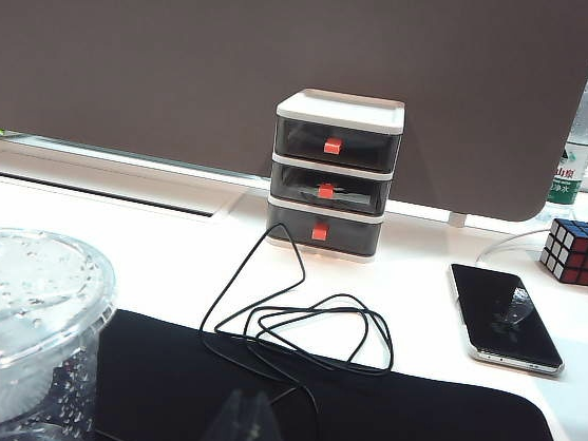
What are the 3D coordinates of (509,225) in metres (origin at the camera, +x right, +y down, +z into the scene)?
(0.312, 0.007, 0.697)

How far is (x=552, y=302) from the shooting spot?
1.652 ft

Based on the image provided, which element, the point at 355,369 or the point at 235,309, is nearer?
the point at 355,369

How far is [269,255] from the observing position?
20.80 inches

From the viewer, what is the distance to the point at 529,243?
2.120 ft

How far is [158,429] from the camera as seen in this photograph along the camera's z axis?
0.290m

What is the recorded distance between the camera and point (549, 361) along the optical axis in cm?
39.1

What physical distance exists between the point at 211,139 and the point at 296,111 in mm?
247

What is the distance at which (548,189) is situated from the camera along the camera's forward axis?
24.65 inches

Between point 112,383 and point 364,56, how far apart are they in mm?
478

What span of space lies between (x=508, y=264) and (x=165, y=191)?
17.90 inches

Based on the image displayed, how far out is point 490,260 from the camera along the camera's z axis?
582 millimetres

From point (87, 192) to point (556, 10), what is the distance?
0.608m

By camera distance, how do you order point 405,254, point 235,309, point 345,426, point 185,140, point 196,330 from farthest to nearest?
point 185,140
point 405,254
point 235,309
point 196,330
point 345,426

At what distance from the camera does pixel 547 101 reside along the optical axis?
58.4 cm

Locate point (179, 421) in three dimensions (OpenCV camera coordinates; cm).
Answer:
(-7.1, 12.5, 29.8)

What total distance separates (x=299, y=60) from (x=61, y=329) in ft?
1.773

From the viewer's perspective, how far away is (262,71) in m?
0.649

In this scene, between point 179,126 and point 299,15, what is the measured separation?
0.236 metres

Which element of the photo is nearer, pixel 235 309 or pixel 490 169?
pixel 235 309

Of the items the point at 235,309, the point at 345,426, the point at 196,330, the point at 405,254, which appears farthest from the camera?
the point at 405,254

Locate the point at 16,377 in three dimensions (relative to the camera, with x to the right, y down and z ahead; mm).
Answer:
(-84, 47, 145)
